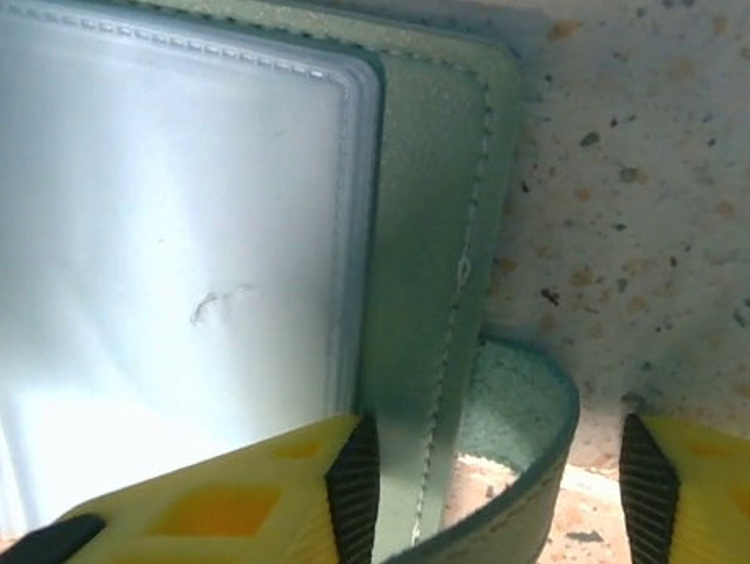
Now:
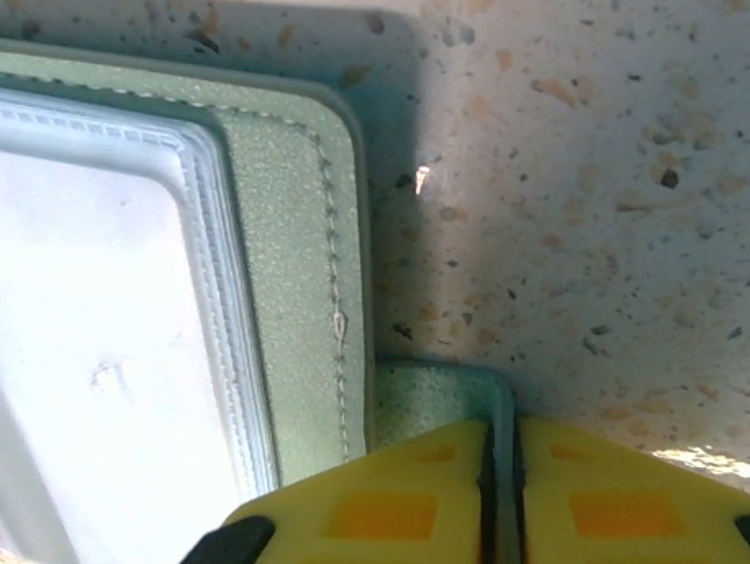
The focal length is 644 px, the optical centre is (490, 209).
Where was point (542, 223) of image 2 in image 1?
[720, 190]
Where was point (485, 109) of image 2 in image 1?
[689, 72]
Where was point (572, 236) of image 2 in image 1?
[746, 204]
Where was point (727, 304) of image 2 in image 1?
out of view
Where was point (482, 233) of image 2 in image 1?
[657, 197]
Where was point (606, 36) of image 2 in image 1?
out of view
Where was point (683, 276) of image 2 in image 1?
out of view
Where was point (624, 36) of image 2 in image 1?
out of view
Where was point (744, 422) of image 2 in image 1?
out of view
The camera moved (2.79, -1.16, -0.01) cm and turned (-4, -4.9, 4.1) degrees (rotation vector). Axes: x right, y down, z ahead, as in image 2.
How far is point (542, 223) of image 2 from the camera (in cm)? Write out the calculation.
Same point in image 1: (720, 190)
Lens distortion: small
Without the rotation = (720, 190) rotated by (4, 4.9, -4.1) degrees = (782, 124)
Shift in x = 782 - 542 = 240 px
Pixels from centre = 782 - 490 = 292 px
Depth = (focal length * move right - pixels from centre * move ahead) / shift = (644 * 2.79 - 292 * (-0.01)) / 240 = (1796.76 - (-2.92)) / 240 = 1799.68 / 240 = 7.5 cm
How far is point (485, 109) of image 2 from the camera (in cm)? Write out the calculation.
Same point in image 1: (689, 72)
Lens distortion: small
Without the rotation = (689, 72) rotated by (4, 4.9, -4.1) degrees = (743, 2)
Shift in x = 743 - 485 = 258 px
Pixels from centre = 743 - 490 = 253 px
Depth = (focal length * move right - pixels from centre * move ahead) / shift = (644 * 2.79 - 253 * (-0.01)) / 258 = (1796.76 - (-2.53)) / 258 = 1799.29 / 258 = 7.0 cm
